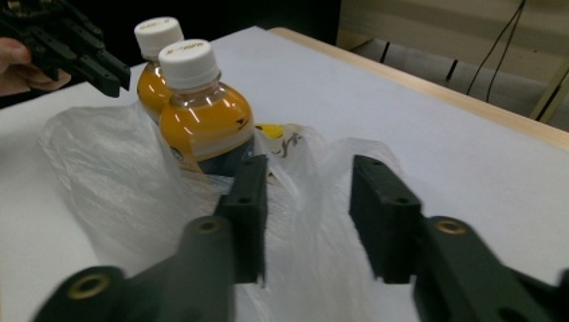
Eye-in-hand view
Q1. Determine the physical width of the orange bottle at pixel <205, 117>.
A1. 0.051 metres

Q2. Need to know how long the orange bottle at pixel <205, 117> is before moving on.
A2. 0.076 metres

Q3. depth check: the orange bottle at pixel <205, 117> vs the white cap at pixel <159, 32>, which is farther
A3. the white cap

